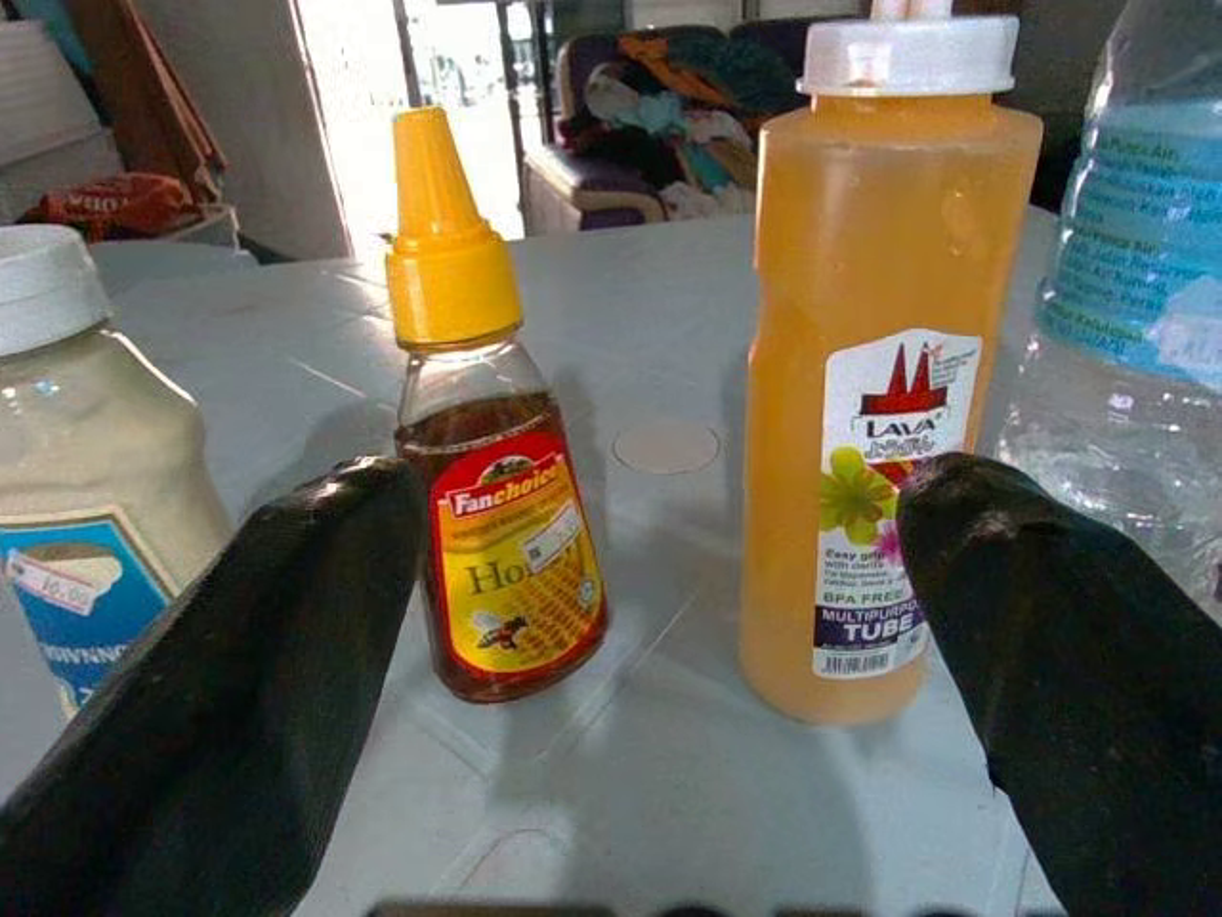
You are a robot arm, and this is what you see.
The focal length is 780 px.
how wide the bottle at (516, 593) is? 0.040 m.
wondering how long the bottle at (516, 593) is 0.163 m.
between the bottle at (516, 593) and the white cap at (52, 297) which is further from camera The bottle.
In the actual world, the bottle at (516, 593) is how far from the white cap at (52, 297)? 0.132 m.
